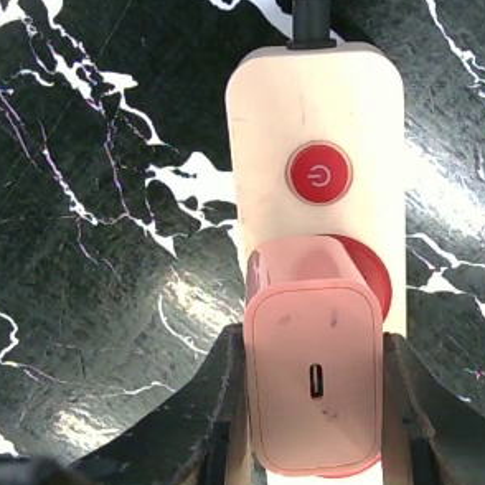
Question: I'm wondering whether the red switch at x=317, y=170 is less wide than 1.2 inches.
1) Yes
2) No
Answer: 1

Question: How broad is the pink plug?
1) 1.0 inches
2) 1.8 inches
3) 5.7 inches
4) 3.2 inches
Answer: 1

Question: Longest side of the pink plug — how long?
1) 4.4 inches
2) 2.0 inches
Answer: 2

